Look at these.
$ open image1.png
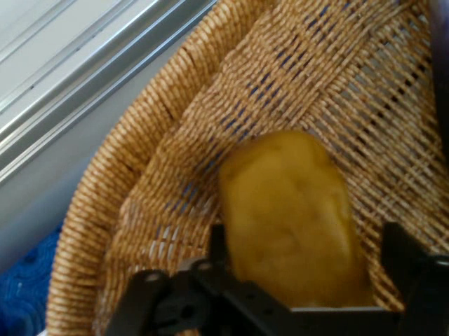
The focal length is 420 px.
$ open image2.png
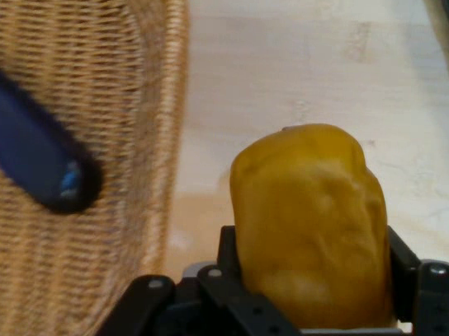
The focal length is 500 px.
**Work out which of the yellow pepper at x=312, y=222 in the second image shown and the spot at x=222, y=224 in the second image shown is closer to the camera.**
yellow pepper at x=312, y=222 in the second image shown

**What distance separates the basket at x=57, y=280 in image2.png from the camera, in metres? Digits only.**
0.314

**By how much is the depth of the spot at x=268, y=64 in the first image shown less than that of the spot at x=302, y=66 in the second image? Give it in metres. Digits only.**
0.111

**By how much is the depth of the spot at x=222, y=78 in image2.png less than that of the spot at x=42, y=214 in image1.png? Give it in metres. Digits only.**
0.049

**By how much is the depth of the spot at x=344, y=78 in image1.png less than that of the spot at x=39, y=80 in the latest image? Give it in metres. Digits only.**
0.111

